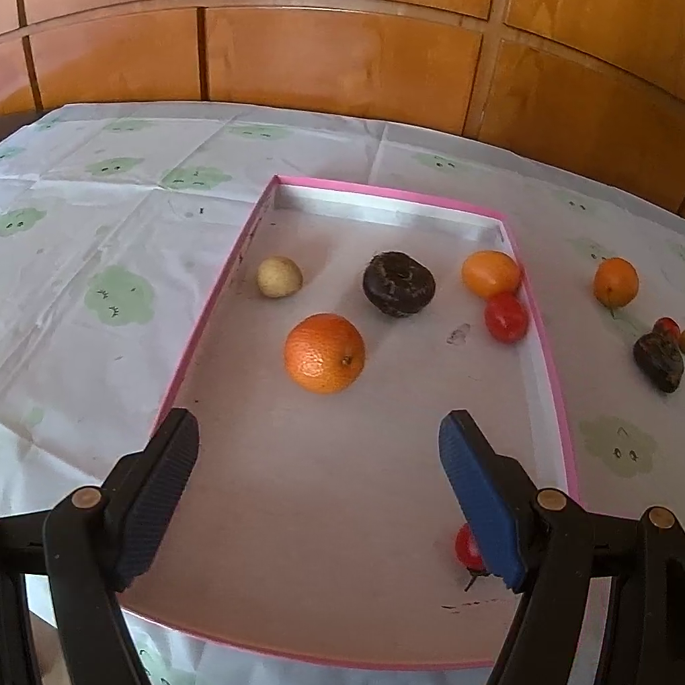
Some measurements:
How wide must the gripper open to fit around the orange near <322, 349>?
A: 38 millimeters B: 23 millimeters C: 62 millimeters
A

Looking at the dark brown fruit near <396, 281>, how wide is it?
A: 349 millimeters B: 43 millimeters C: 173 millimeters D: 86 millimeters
B

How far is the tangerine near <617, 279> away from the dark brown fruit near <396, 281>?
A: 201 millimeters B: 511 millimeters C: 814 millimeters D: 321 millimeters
A

